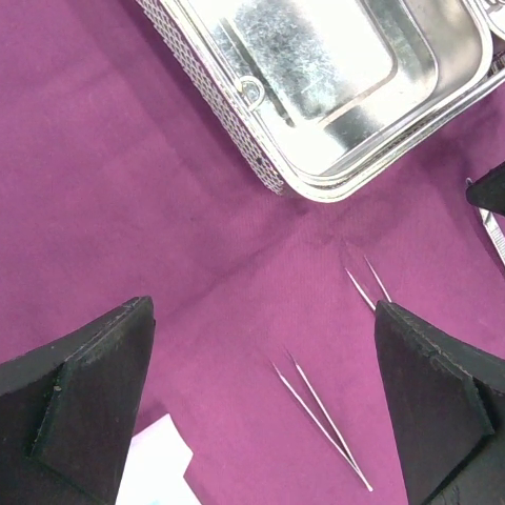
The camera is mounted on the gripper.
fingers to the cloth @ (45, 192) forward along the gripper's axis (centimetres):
12
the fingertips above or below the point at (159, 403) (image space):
above
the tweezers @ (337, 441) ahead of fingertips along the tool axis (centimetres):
2
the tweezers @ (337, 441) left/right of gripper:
right
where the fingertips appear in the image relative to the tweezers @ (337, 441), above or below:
above
